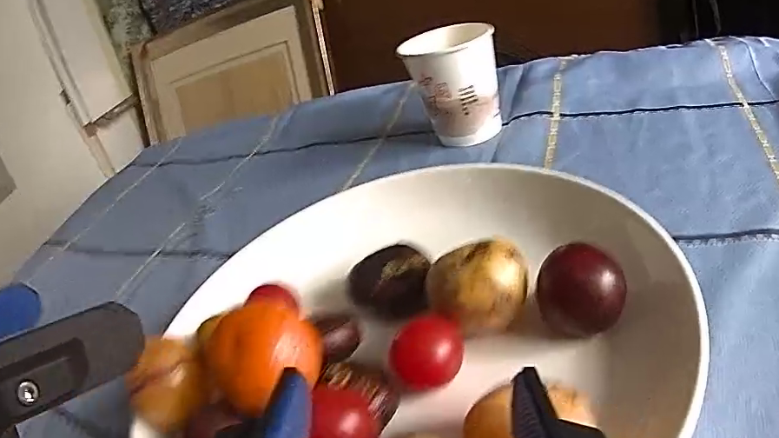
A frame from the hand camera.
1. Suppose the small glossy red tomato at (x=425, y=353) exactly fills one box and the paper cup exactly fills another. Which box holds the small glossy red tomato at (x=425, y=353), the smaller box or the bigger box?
the smaller box
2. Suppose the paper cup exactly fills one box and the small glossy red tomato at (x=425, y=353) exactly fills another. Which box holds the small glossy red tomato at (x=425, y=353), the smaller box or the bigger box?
the smaller box
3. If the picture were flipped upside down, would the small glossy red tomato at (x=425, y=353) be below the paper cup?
no
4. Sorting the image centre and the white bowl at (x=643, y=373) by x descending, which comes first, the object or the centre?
the object
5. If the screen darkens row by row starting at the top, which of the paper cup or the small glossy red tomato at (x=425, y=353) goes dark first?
the paper cup
